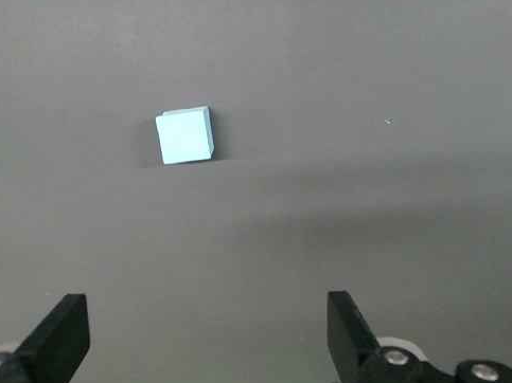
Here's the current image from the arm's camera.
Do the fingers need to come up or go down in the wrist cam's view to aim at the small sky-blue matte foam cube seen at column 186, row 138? Up
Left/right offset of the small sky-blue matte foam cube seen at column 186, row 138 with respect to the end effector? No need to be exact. Left 5cm
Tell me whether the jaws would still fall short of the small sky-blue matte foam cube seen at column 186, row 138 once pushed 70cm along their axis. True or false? False
